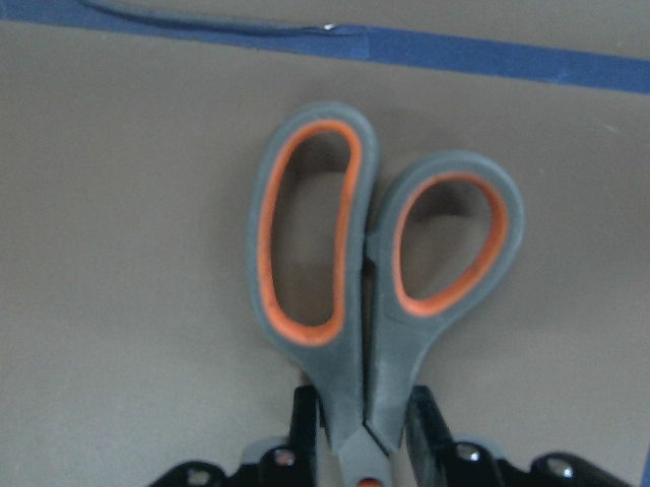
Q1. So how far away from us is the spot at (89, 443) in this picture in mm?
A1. 146

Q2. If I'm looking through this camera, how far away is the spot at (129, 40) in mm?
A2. 127

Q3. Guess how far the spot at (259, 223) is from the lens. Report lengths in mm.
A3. 129

